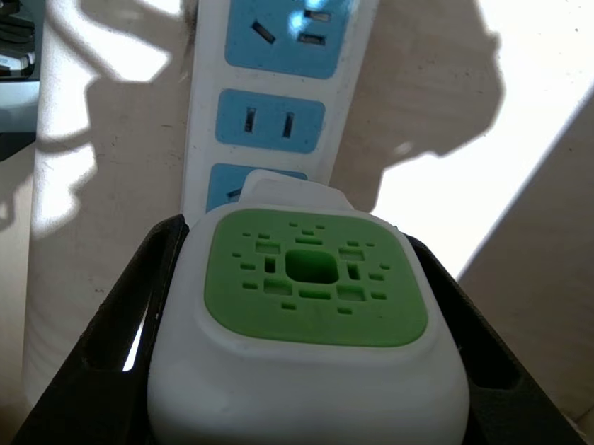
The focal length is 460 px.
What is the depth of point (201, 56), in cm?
13.9
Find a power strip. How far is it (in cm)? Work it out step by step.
Pixel: (279, 48)
Opposite edges: (190, 104), (346, 117)
Apparent size = sqrt((346 - 190)^2 + (117 - 104)^2) = 157 px
True size ≈ 5.1 cm
Distance from the camera = focal length * true size / apparent size = 460 * 5.1 / 157 = 14.9 cm
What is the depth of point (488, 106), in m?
0.183
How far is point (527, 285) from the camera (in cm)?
23.3
